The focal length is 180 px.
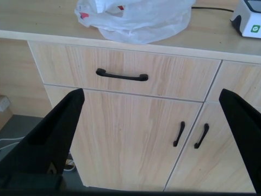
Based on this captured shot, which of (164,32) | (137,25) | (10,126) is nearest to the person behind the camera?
(137,25)

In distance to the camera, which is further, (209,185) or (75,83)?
(209,185)

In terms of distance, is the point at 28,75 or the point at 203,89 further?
the point at 28,75

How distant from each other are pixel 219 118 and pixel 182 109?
117 mm

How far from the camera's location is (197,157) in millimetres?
679

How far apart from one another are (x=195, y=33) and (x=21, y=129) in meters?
1.39

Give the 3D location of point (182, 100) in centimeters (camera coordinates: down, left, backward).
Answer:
(0.7, -14.6, -49.4)

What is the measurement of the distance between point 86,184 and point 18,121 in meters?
0.78

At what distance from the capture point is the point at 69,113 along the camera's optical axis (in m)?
0.10

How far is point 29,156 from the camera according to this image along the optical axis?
0.08 meters

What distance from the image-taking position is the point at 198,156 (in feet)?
2.21

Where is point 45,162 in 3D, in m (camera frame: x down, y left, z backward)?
(0.028, 0.037, -0.080)

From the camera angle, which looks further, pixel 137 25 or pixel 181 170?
pixel 181 170

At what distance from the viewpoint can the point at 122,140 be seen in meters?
0.67

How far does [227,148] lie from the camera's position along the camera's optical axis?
2.033 ft

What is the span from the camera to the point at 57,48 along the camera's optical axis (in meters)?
0.44

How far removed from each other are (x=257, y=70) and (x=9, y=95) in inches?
57.81

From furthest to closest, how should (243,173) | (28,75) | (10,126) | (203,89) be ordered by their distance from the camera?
(10,126), (28,75), (243,173), (203,89)

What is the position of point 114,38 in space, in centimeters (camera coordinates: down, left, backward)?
(-12.7, 3.3, -39.3)

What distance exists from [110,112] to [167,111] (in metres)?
0.18

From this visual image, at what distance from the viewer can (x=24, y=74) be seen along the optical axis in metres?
1.16

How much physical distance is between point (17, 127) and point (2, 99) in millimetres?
230

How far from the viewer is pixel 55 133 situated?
90 millimetres
